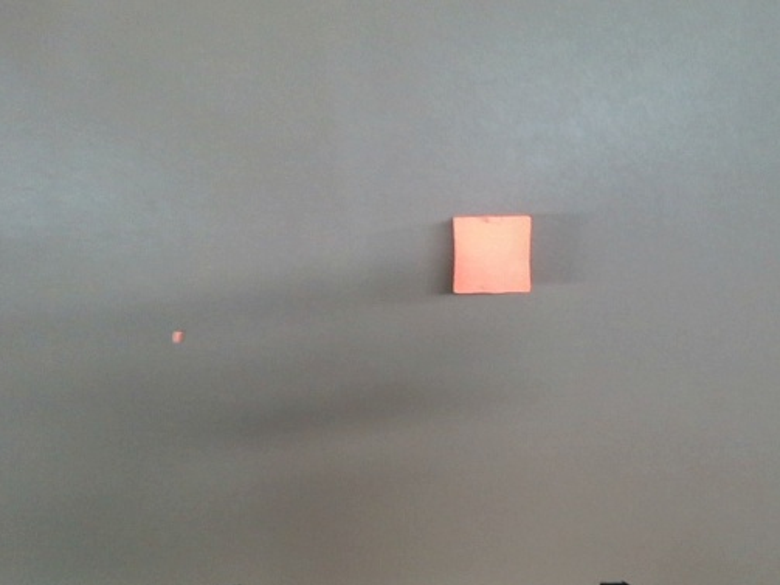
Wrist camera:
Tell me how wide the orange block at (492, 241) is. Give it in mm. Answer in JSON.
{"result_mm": 60}
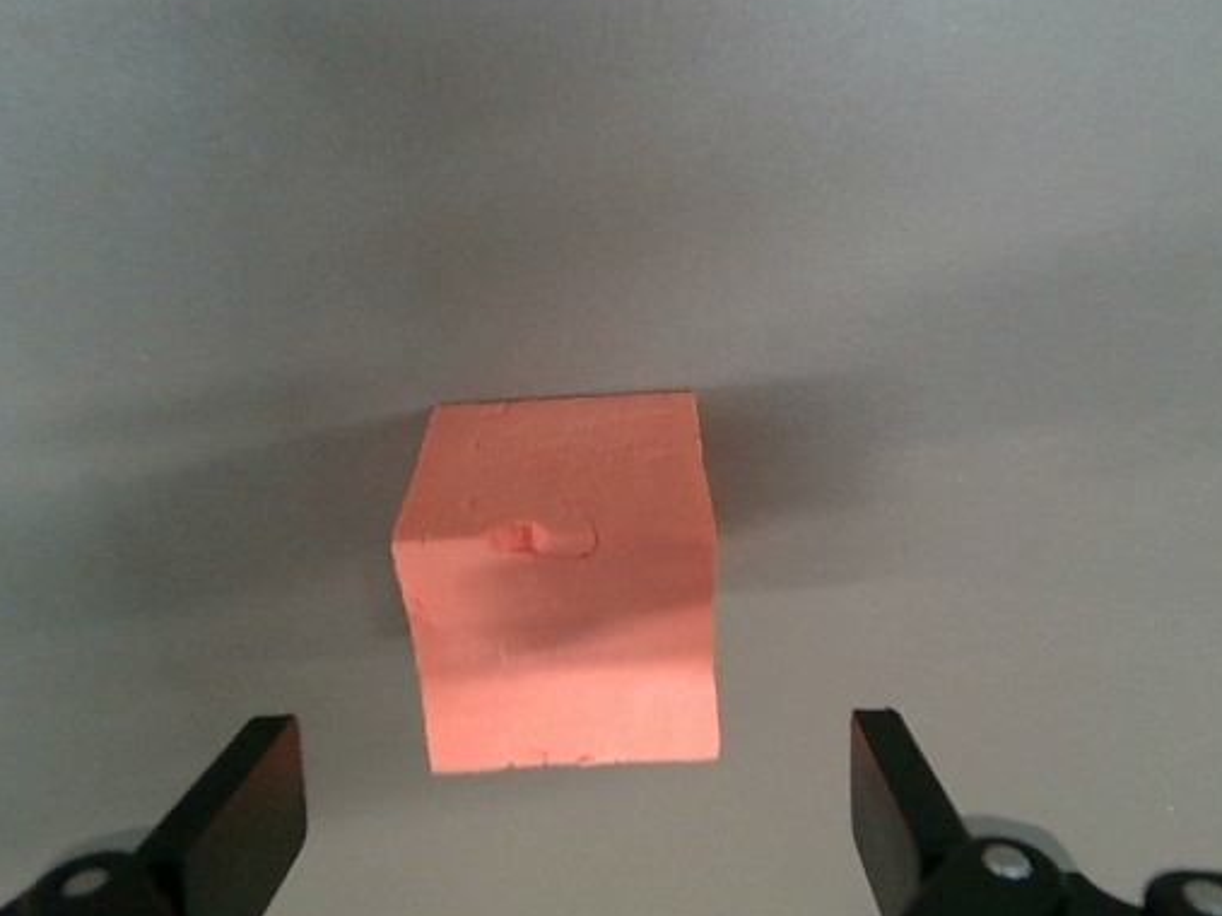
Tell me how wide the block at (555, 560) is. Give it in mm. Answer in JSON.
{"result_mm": 62}
